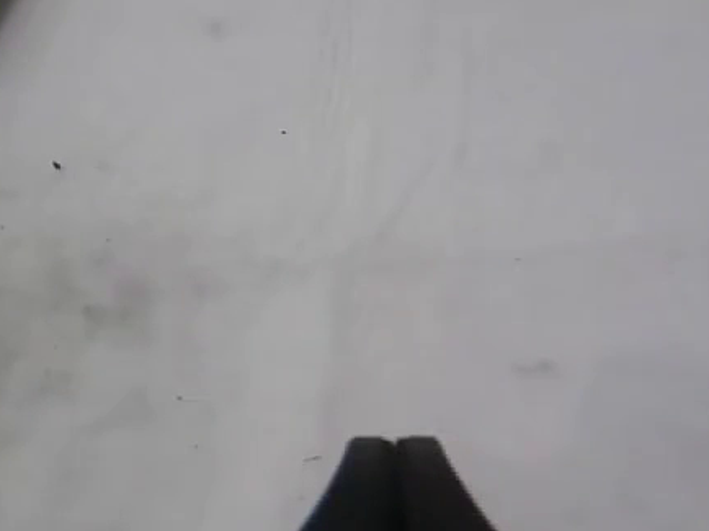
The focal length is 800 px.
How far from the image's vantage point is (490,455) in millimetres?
216

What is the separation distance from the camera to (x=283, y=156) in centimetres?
30.8

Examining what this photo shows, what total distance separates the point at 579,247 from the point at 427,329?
55mm

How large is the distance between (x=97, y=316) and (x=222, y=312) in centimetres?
4.7

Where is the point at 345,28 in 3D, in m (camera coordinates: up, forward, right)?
(0.101, 0.346, -0.004)

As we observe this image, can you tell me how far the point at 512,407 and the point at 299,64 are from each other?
0.183 meters

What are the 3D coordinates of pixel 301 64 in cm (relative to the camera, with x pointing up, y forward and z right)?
(8.4, 33.9, -2.2)

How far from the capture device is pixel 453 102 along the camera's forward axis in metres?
0.303

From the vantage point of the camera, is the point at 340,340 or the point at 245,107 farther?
the point at 245,107

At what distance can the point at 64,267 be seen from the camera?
301 mm

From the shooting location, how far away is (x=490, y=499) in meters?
0.209

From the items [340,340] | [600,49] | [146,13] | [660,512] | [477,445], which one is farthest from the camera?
[146,13]

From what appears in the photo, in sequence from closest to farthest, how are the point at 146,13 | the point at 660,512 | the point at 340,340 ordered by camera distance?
1. the point at 660,512
2. the point at 340,340
3. the point at 146,13

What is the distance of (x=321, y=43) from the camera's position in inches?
13.58

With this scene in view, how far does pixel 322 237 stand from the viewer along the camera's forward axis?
27.9cm

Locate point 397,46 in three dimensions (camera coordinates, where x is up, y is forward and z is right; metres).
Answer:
(0.090, 0.331, 0.018)

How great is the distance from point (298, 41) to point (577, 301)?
0.586 ft

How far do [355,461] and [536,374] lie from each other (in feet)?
0.433

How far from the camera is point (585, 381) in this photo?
0.729 ft

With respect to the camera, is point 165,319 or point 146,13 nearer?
point 165,319

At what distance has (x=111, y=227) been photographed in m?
0.307

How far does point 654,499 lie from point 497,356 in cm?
5.8

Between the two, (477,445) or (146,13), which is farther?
(146,13)
